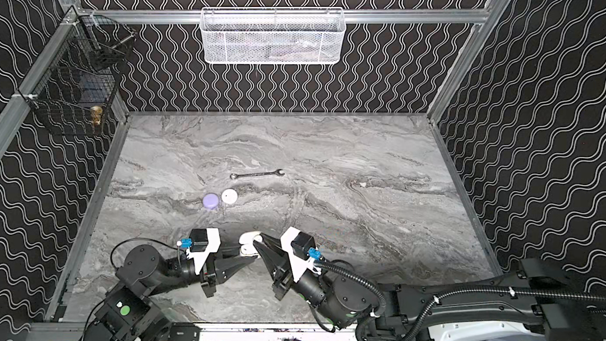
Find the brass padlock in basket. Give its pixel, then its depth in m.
(96, 111), 0.833 m
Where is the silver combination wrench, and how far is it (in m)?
(279, 172), 1.063 m
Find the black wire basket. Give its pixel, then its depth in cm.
(75, 92), 94.9 cm
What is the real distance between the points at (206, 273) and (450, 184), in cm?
84.3
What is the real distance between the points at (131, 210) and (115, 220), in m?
0.05
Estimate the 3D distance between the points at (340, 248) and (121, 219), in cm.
64.2
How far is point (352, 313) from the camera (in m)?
0.47
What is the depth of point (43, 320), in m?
0.84
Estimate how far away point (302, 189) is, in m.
1.03
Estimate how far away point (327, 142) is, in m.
1.15
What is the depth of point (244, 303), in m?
0.82
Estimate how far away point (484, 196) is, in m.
0.98
